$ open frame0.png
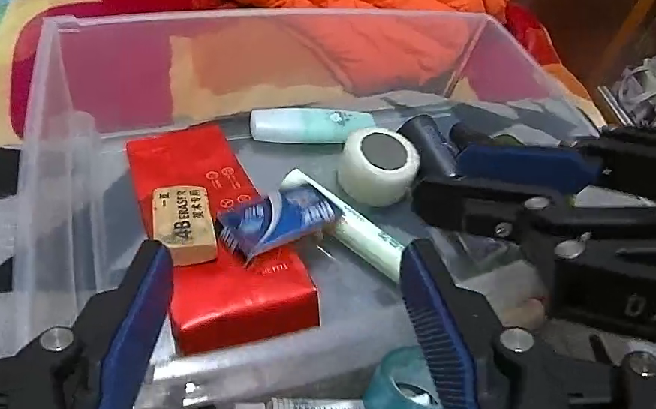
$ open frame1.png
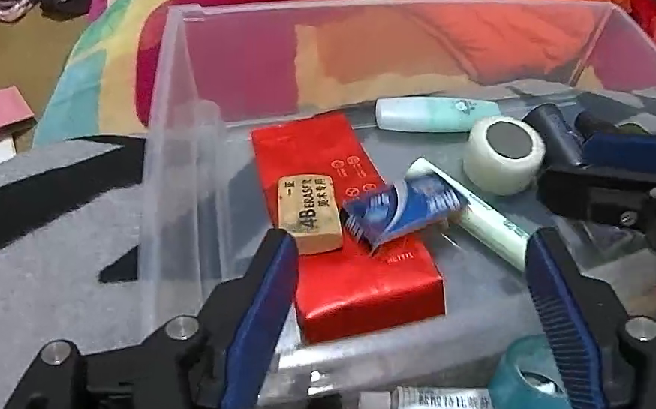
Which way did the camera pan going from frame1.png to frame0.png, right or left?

right

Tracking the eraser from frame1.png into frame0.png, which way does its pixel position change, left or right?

left

